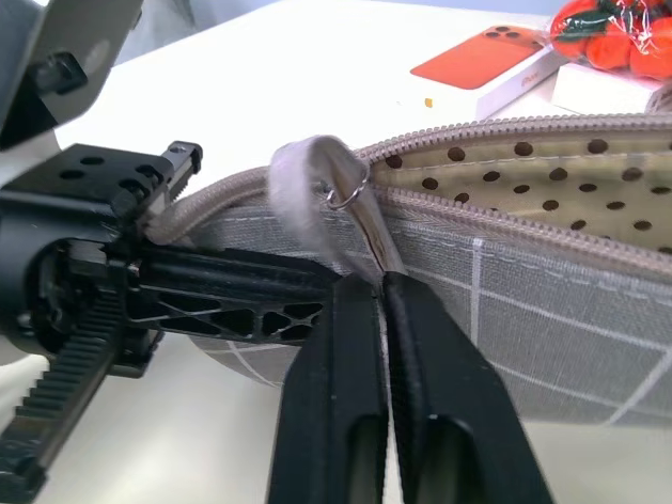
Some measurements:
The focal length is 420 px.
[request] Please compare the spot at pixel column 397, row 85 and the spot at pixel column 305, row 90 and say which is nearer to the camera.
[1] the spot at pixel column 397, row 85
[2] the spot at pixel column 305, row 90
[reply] 1
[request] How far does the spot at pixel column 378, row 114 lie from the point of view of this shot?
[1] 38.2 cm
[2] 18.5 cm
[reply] 1
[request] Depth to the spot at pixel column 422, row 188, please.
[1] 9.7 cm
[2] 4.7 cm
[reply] 1
